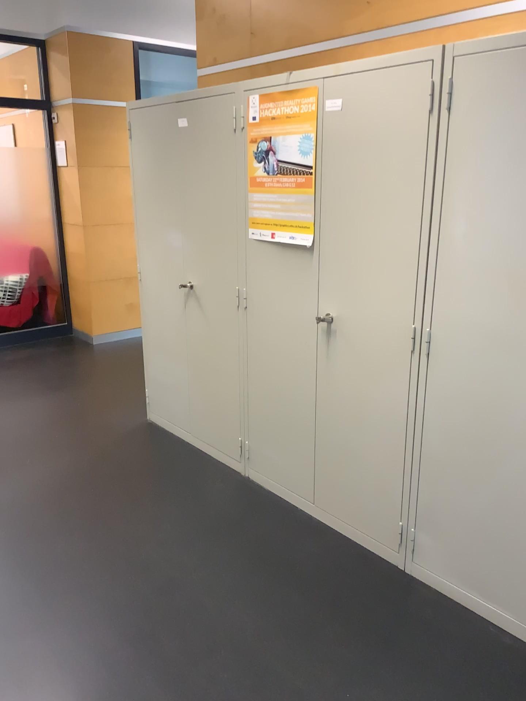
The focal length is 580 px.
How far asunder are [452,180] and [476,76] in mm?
302

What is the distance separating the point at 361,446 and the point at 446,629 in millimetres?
714

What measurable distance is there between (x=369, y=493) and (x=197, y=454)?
1.19 metres

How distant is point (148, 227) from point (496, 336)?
215 centimetres

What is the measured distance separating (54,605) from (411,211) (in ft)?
6.23

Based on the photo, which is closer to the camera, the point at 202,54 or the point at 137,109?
the point at 137,109

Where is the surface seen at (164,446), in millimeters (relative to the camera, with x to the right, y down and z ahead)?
(-562, 597, 3365)

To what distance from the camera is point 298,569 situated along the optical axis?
2.32m

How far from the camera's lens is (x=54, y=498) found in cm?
284

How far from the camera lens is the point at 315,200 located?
2.31m

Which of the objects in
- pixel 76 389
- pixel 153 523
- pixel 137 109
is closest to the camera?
pixel 153 523

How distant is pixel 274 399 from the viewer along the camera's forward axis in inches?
108

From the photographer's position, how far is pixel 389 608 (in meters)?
2.11

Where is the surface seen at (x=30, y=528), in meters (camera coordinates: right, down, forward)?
(-1.03, 0.83, 2.60)

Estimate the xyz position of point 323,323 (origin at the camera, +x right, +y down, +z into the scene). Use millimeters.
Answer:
(252, -81, 2396)

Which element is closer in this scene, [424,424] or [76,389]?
[424,424]

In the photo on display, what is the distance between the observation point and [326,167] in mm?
2240

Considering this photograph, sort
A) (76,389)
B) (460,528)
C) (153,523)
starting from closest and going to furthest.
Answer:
(460,528) < (153,523) < (76,389)

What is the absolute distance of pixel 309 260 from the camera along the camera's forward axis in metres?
2.41

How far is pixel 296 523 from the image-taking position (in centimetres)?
264

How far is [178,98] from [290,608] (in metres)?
2.36

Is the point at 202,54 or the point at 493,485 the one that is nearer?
the point at 493,485

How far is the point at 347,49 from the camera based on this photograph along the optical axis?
2686mm
